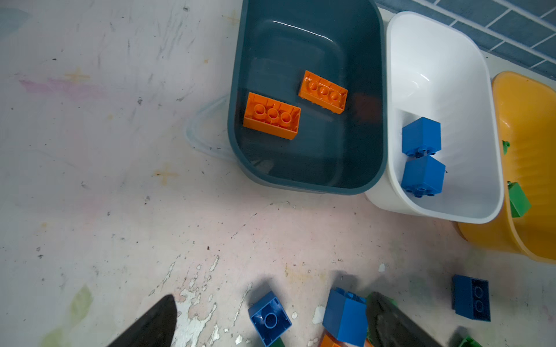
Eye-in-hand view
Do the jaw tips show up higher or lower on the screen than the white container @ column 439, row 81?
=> In the image, the jaw tips appear lower than the white container @ column 439, row 81.
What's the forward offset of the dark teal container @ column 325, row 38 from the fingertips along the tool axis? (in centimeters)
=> 28.1 cm more.
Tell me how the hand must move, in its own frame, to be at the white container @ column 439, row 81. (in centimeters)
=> I'd say 27.1 cm right, 8.9 cm up and 28.2 cm forward.
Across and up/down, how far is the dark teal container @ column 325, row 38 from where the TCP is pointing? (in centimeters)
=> Translate 8.3 cm right and 14.2 cm up.
